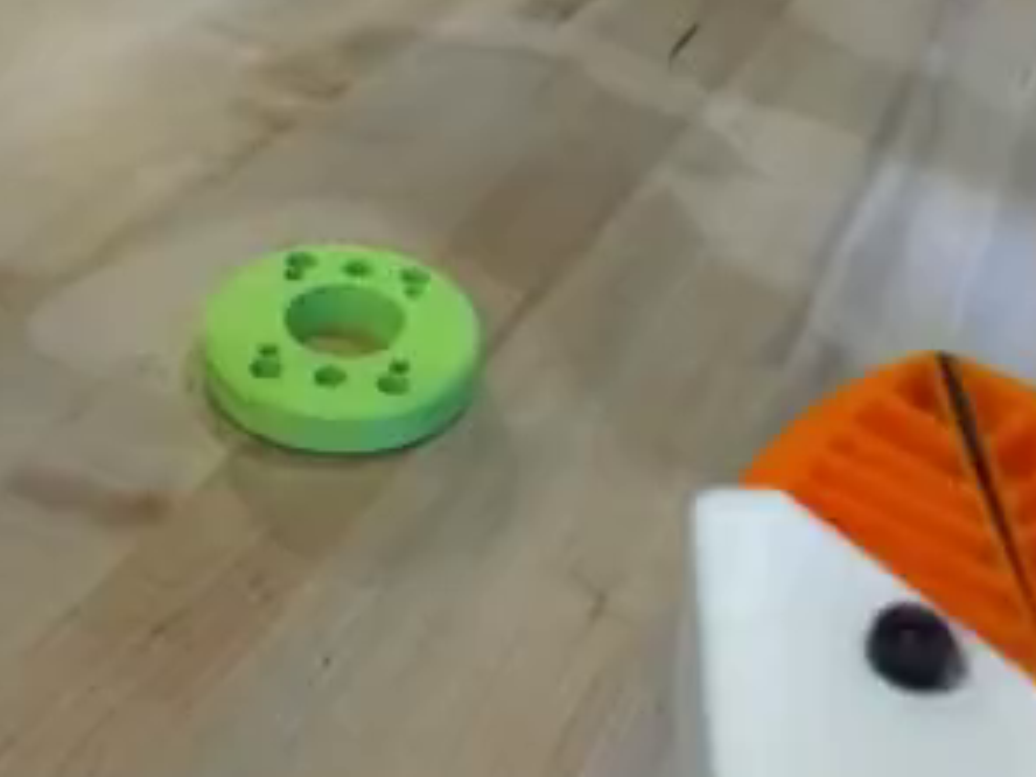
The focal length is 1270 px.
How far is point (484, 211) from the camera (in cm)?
51.1
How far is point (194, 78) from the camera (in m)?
0.54
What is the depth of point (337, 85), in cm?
56.5
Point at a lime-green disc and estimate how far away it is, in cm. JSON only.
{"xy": [341, 323], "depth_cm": 42.5}
